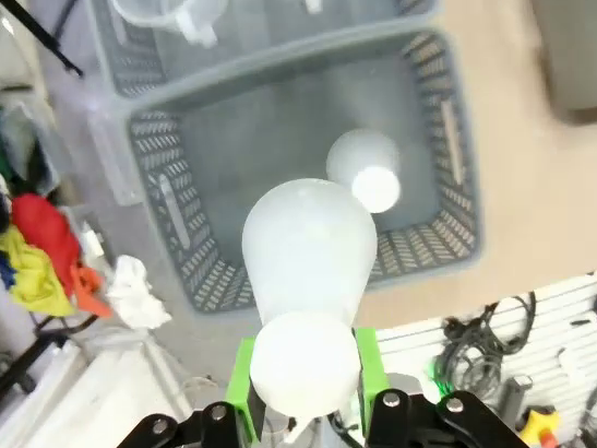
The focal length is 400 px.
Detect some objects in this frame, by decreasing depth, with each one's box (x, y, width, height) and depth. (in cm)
- white cloth: [106, 256, 65, 74]; 152.1 cm
- red cloth: [12, 193, 68, 104]; 130.9 cm
- black cable: [433, 292, 104, 108]; 65.5 cm
- gray plastic basket: [126, 31, 356, 282]; 46.5 cm
- clear plastic cup: [326, 129, 75, 84]; 34.9 cm

